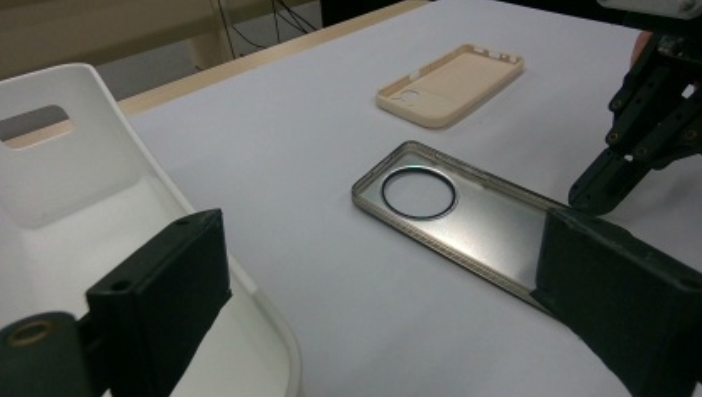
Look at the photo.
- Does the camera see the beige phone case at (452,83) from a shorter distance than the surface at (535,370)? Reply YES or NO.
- NO.
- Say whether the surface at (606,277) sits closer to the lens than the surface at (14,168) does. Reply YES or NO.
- YES.
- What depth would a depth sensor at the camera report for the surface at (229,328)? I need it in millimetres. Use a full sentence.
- The camera sees the surface at (229,328) at a depth of 198 mm.
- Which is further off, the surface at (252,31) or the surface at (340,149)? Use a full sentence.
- Measured from the camera, the farther of the surface at (252,31) and the surface at (340,149) is the surface at (252,31).
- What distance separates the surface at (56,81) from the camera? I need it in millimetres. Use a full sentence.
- Along the camera's viewing axis, the surface at (56,81) is 236 mm out.
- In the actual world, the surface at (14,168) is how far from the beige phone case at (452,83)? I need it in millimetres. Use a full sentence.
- The distance separating the surface at (14,168) and the beige phone case at (452,83) is roughly 378 mm.
